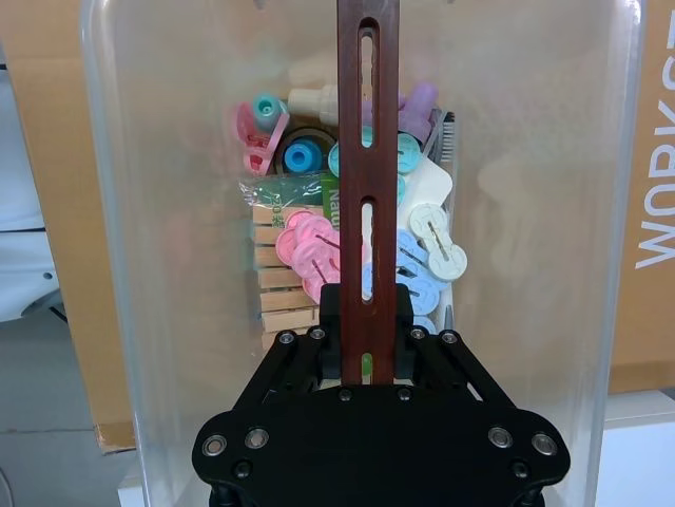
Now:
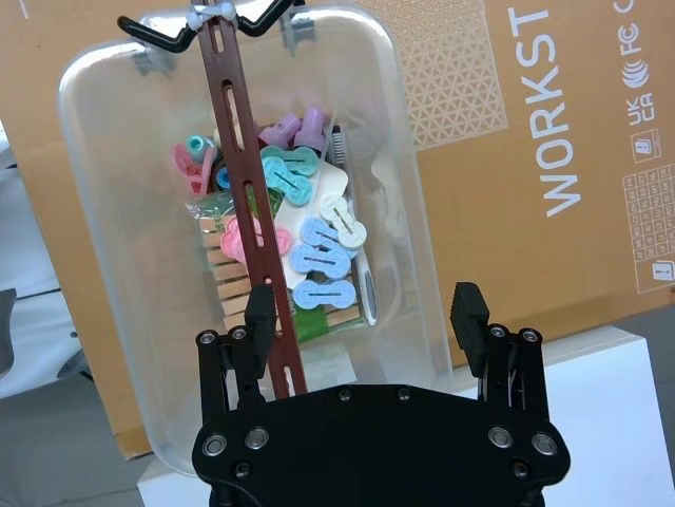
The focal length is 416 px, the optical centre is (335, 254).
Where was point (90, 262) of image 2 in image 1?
[93, 222]
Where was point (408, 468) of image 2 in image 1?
on the gripper
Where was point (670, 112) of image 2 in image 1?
out of view
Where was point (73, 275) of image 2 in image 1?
[69, 234]
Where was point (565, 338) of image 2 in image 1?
[612, 397]
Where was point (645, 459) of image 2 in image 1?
out of view
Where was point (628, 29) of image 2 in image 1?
out of view
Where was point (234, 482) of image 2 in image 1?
on the gripper
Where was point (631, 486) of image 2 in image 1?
out of view
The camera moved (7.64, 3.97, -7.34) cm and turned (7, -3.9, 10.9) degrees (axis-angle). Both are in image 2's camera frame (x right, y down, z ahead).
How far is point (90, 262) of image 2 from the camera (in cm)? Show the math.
Match in image 1: (93, 222)
Lens distortion: small
Corrected for the turn = (93, 222) rotated by (-7, 3.9, -10.9) degrees = (132, 315)
Disparity in y = 315 − 262 = 53 px
Pixels from centre = 315 − 254 = 61 px
Depth = (focal length × move down − pixels from centre × move ahead) ÷ disparity = (416 × 3.97 − 61 × (-7.34)) ÷ 53 = (1651.52 − (-447.74)) ÷ 53 = 2099.26 ÷ 53 = 39.6 cm
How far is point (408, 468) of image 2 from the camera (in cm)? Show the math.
Match in image 1: it moves with the camera, so can't triangulate
Depth ≈ 10.2 cm
